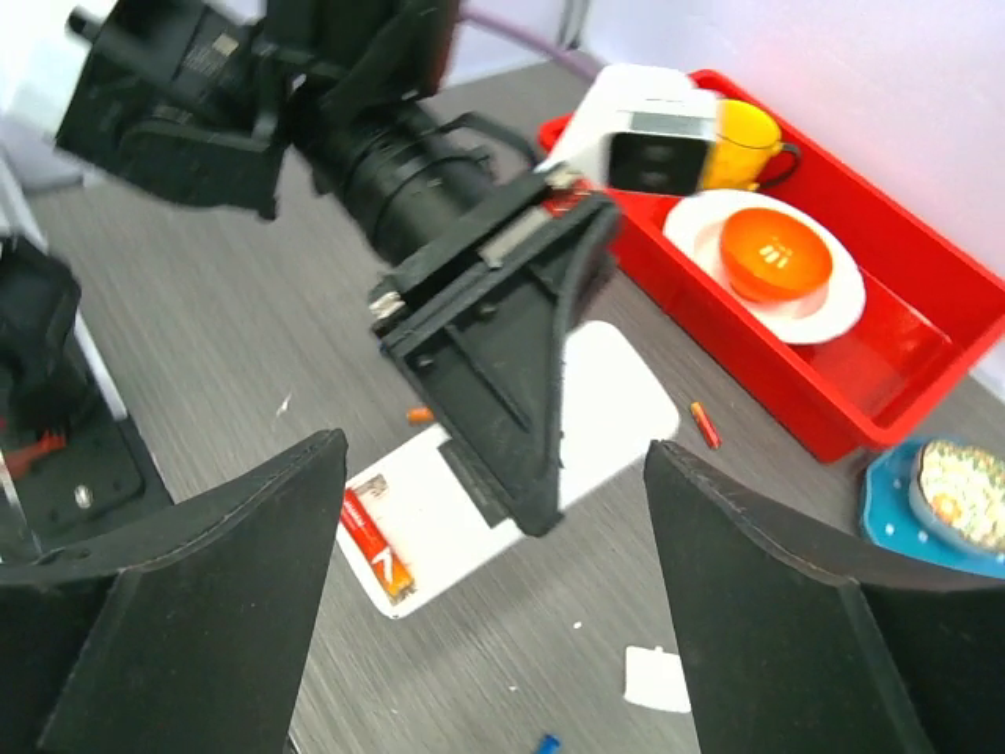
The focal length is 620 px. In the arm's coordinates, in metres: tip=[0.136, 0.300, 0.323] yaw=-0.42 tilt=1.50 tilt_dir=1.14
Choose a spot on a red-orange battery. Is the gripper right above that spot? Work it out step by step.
Red-orange battery: at (393, 574)
Where the gripper would land: (465, 565)
Gap right in the picture ≈ -0.025 m
Gap up in the picture ≈ -0.002 m
Picture right, in the arm's axes = (cos(yaw), sin(yaw)) = (cos(-0.42), sin(-0.42)) = (0.913, -0.408)
Picture up, in the arm's axes = (-sin(yaw), cos(yaw)) = (0.408, 0.913)
Move = gap right * picture right + gap up * picture up = -0.025 * (0.913, -0.408) + (-0.002) * (0.408, 0.913) = (-0.024, 0.008) m
Goal = tip + move = (0.136, 0.300) + (-0.024, 0.008) = (0.112, 0.308) m
Length of the move = sqrt((-0.024)^2 + 0.008^2) = 0.025 m
Lined up (within 0.02 m)? 0.025 >= 0.02, so no
